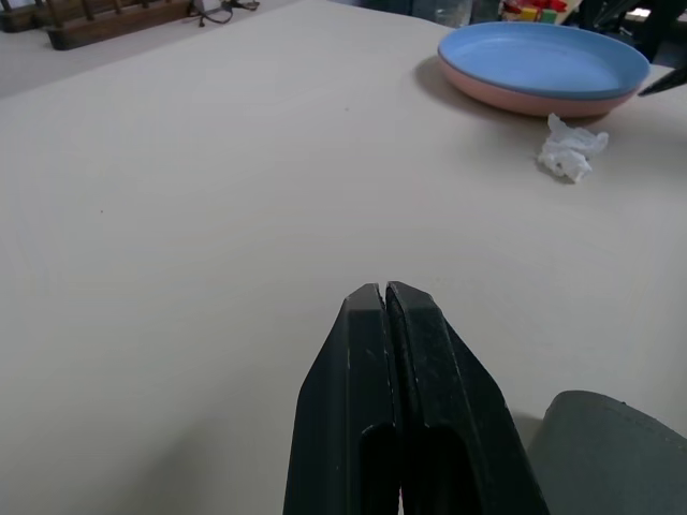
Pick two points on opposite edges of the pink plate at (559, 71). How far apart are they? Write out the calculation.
Physical size ≈ 16.7 cm
Edge pixels: (441, 62), (646, 78)
Size in pixels = √((646 - 441)² + (78 - 62)²) = 206 px
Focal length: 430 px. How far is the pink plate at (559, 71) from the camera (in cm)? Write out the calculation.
Distance from the camera = focal length × physical size / size in pixels = 430 × 16.7 / 206 = 34.9 cm
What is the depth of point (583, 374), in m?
0.183
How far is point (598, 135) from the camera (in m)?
0.323
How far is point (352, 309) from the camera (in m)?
0.077
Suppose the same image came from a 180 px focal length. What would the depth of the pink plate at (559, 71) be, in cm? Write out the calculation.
Distance from the camera = focal length × physical size / size in pixels = 180 × 16.7 / 206 = 14.6 cm
